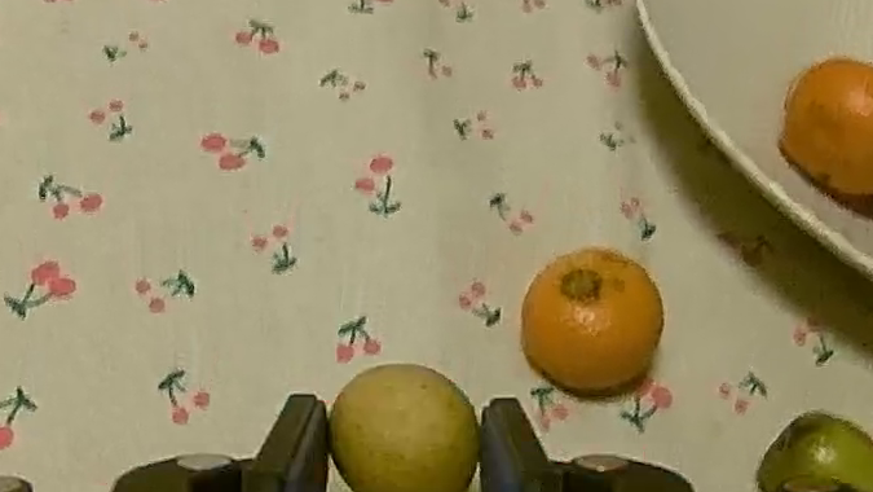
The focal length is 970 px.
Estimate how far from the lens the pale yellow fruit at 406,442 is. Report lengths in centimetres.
15.1 cm
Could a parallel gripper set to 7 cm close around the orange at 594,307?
Yes
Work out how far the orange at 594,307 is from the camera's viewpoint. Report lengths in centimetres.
22.1 cm
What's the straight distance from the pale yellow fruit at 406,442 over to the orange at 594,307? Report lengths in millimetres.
84 mm
